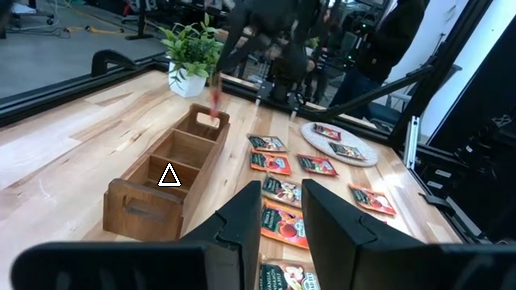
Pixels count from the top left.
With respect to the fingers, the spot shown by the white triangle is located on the left.
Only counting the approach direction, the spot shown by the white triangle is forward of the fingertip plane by 20.4 centimetres.
